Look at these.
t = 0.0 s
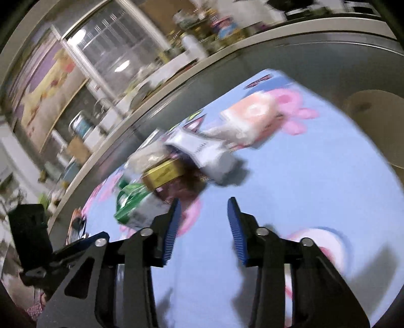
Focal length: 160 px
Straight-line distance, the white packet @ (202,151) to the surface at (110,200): 16.6 inches.
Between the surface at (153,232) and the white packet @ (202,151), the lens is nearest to the surface at (153,232).
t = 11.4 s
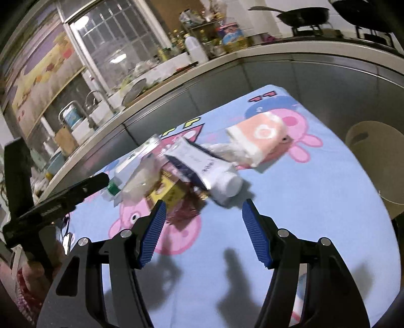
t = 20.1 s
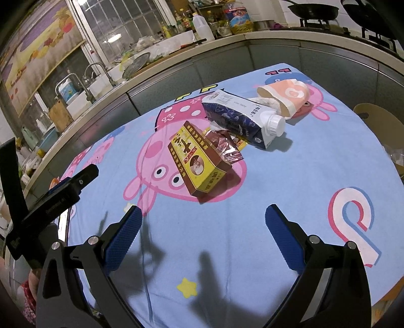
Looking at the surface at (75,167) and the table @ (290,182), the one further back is the surface at (75,167).
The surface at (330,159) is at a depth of 6.4 inches.
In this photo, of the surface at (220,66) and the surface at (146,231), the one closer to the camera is the surface at (146,231).
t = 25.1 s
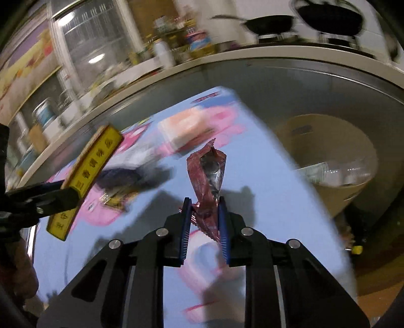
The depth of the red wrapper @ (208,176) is 4.5 inches.
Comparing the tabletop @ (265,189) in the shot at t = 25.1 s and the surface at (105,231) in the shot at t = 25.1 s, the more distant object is the surface at (105,231) in the shot at t = 25.1 s.
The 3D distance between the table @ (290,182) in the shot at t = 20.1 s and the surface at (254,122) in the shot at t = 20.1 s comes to 3.5 inches.
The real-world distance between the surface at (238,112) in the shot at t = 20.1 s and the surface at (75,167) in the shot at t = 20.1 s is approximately 28.0 inches.
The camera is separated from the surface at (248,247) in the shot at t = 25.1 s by 2.7 inches.
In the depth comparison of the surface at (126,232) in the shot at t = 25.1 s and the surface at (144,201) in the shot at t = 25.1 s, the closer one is the surface at (126,232) in the shot at t = 25.1 s.
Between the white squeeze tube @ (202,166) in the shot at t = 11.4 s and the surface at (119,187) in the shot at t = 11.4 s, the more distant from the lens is the surface at (119,187) in the shot at t = 11.4 s.
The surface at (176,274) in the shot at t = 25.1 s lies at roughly 5.1 inches from the camera.
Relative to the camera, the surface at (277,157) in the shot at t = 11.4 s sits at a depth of 8.7 inches.
